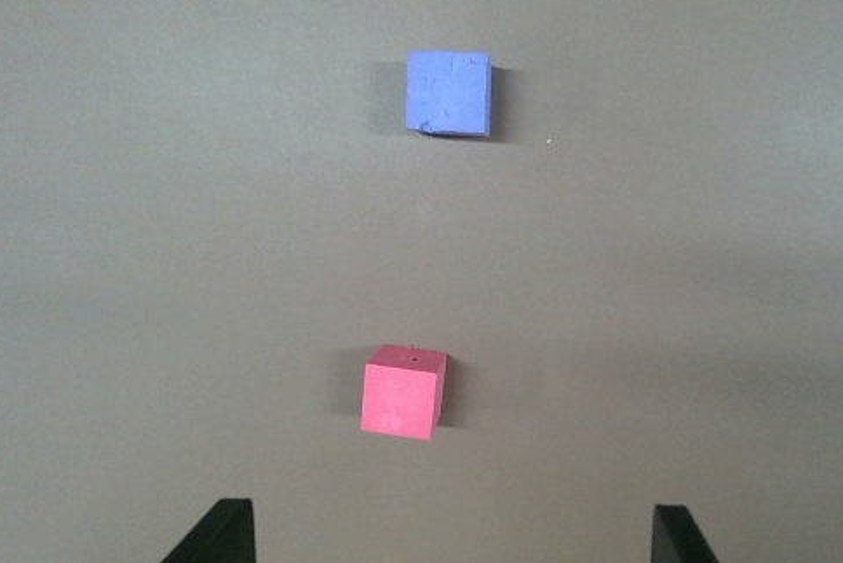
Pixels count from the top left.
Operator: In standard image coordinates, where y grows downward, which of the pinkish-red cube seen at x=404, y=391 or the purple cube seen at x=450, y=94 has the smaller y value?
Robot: The purple cube
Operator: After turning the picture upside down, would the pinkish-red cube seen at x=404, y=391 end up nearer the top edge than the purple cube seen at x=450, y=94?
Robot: Yes
